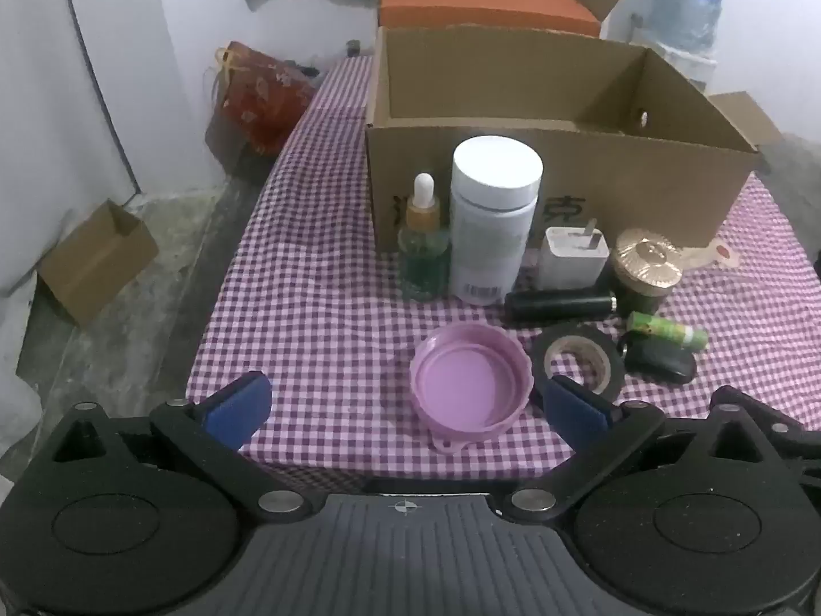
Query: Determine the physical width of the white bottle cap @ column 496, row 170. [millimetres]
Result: ~48 millimetres
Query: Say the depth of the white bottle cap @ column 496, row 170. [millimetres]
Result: ~225 millimetres
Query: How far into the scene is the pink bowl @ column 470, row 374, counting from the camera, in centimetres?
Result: ~25.9 centimetres
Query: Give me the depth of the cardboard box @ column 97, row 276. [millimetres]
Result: ~836 millimetres
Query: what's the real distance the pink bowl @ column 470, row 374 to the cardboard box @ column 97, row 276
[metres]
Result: ~0.976 metres
